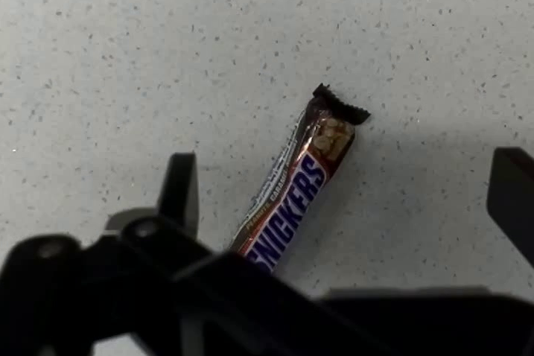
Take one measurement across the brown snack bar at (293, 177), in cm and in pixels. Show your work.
Real size ≈ 3.1 cm
Opposite edges: (273, 165), (318, 192)
Apparent size = √((318 - 273)² + (192 - 165)²) = 52 px
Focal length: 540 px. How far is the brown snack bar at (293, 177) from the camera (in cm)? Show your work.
Depth = focal length × real size / apparent size = 540 × 3.1 / 52 = 32.2 cm
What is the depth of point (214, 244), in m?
0.326
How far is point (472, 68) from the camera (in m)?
0.318
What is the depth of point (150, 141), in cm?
31.3
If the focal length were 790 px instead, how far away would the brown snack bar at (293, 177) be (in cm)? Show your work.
Depth = focal length × real size / apparent size = 790 × 3.1 / 52 = 47.1 cm
